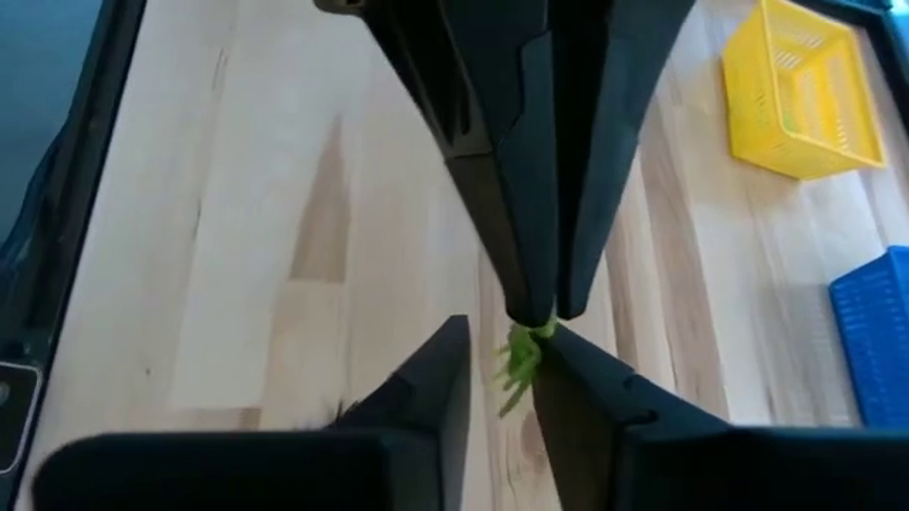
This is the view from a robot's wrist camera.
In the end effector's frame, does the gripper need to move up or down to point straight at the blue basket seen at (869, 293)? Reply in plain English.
For pointing at the blue basket seen at (869, 293), the required vertical shift in the gripper's own frame is down.
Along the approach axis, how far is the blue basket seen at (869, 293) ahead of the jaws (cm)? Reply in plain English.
The blue basket seen at (869, 293) is 23.3 cm ahead.
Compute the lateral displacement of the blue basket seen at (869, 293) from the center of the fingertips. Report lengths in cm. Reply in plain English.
31.0 cm to the right, more or less.
